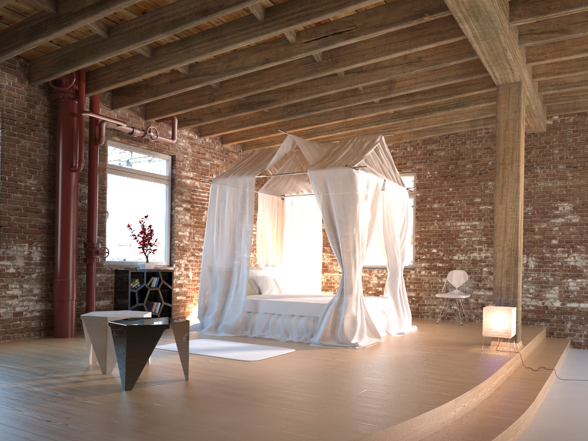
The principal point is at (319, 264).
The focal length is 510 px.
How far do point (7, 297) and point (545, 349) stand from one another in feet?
22.6

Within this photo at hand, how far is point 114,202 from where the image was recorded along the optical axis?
24.0ft

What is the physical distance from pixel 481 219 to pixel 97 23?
636 centimetres

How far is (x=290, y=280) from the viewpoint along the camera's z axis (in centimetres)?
831

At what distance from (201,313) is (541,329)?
16.7 feet

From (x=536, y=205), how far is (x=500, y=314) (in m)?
3.36

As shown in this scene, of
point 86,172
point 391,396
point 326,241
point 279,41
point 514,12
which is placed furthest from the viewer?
point 326,241

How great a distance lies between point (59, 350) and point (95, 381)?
1.68 meters

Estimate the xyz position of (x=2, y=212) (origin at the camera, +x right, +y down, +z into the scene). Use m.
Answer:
(-3.69, -0.60, 5.88)

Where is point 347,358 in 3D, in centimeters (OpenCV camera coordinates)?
(30, 96, 520)

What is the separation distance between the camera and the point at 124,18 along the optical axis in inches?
206

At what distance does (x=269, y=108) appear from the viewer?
7.32m

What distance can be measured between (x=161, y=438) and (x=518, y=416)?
8.50 ft

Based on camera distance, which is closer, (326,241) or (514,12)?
(514,12)

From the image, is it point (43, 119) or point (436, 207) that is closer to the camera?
point (43, 119)

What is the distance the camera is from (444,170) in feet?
29.5

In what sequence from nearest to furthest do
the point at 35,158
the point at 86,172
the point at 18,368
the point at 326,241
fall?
1. the point at 18,368
2. the point at 35,158
3. the point at 86,172
4. the point at 326,241

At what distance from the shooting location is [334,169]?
19.9 feet

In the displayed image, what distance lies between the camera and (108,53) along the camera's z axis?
213 inches

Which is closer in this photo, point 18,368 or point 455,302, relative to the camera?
point 18,368

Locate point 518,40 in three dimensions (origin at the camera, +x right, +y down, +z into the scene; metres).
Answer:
(2.18, -2.46, 5.56)

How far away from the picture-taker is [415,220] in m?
9.25

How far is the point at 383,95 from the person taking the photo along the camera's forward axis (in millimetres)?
6993
